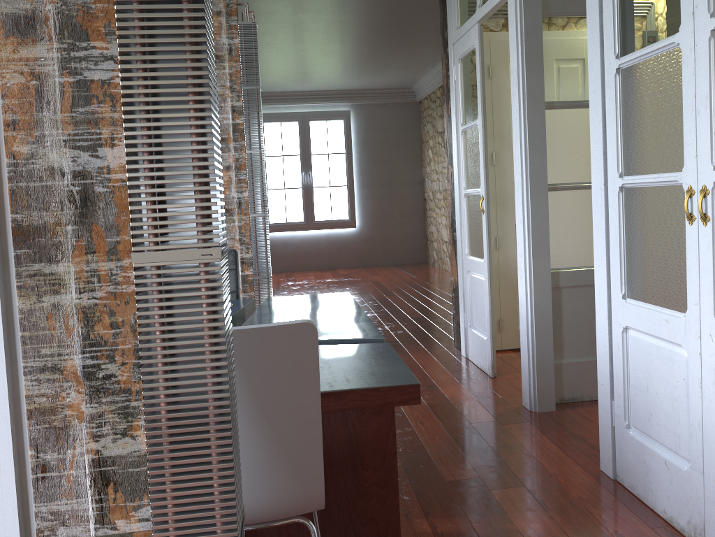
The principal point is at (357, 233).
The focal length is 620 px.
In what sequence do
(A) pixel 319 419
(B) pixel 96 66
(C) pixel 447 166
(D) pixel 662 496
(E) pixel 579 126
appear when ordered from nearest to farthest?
(B) pixel 96 66 < (A) pixel 319 419 < (D) pixel 662 496 < (E) pixel 579 126 < (C) pixel 447 166

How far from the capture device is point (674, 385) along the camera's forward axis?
204 cm

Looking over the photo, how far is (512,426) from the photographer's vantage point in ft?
9.98

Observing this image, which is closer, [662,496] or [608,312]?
[662,496]

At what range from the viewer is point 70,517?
827mm

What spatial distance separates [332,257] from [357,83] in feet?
9.61

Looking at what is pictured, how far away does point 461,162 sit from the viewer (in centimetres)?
424

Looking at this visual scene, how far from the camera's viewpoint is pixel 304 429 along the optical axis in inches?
50.1

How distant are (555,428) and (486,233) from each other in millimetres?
1263

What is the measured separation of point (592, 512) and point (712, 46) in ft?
5.24

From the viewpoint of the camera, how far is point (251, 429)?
125 centimetres

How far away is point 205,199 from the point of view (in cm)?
88

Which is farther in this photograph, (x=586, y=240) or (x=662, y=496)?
(x=586, y=240)

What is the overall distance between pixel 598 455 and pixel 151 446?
237cm

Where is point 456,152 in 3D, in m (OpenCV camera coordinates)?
(0.69, -0.57, 4.29)

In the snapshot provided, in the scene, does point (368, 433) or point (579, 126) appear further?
point (579, 126)

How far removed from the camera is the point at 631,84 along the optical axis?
2.20m

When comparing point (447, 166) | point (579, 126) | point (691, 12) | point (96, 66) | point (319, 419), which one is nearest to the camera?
point (96, 66)

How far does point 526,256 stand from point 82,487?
2.68 meters

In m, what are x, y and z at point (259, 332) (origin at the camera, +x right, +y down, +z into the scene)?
(-0.19, 0.19, 1.19)

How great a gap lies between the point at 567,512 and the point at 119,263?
200cm

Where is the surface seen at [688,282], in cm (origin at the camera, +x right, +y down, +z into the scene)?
(103, 15, 192)

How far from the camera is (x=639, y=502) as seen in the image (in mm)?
2252
